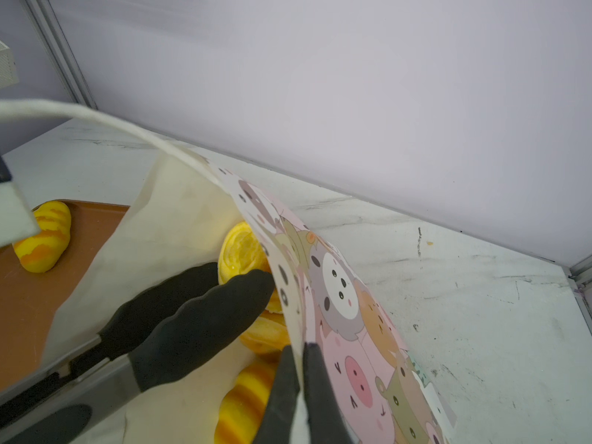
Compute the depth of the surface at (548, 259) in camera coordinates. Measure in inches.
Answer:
~20.0 in
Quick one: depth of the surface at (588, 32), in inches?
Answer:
~11.3 in
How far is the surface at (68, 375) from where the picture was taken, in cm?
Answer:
~12.4 cm
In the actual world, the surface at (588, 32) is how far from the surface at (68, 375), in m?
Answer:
~0.566 m
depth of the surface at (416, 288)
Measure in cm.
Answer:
~41.5 cm
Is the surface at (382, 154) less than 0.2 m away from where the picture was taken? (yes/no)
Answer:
No
